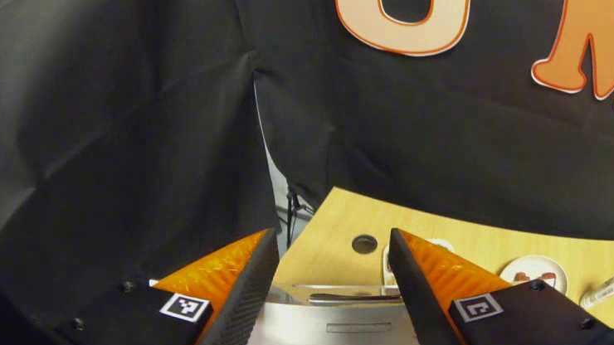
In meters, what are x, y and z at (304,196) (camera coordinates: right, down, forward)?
(-0.010, 0.121, 1.137)

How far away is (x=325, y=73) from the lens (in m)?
0.641

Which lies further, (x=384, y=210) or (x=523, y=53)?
(x=384, y=210)

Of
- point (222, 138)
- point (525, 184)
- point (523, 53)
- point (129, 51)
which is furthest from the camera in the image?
point (222, 138)

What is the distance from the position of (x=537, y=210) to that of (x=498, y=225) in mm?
140

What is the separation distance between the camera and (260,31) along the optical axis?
612 mm

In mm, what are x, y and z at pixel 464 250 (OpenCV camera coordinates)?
(345, 219, 505)

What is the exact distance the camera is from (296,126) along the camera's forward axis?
0.836 metres

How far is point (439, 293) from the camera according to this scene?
8.7 cm

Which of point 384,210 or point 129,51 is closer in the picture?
point 129,51

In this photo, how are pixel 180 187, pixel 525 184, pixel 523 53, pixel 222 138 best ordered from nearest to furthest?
pixel 523 53
pixel 525 184
pixel 180 187
pixel 222 138

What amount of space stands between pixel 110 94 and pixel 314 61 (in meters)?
0.503

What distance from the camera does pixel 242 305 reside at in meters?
0.098

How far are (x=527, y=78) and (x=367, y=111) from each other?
1.279 ft

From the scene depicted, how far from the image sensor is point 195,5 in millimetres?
476

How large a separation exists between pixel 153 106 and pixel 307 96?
0.423m

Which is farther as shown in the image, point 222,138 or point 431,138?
point 222,138

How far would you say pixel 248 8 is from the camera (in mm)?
564

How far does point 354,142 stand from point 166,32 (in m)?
0.591

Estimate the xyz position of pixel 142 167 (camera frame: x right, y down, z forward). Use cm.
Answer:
(-39.0, 0.3, 54.4)

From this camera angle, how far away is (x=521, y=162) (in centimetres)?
44.2

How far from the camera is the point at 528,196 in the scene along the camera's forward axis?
48.2 centimetres

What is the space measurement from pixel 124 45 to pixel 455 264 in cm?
61.8
